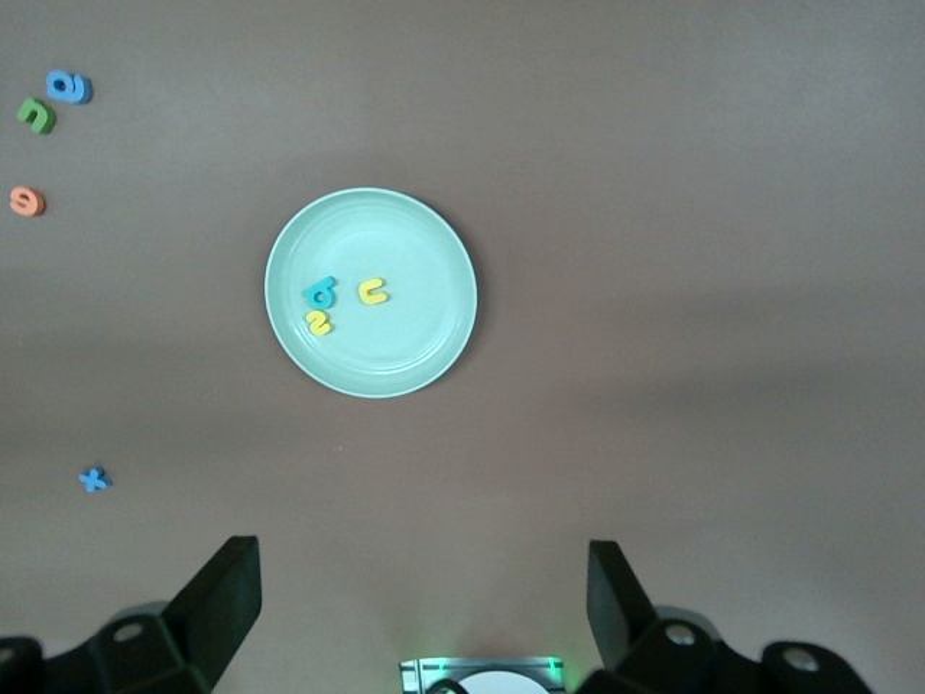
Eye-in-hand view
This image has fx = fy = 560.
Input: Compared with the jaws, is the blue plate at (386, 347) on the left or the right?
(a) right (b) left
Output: b
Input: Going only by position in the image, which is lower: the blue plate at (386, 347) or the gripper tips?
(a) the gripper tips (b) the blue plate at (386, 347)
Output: a
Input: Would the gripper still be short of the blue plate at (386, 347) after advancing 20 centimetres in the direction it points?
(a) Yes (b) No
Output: a
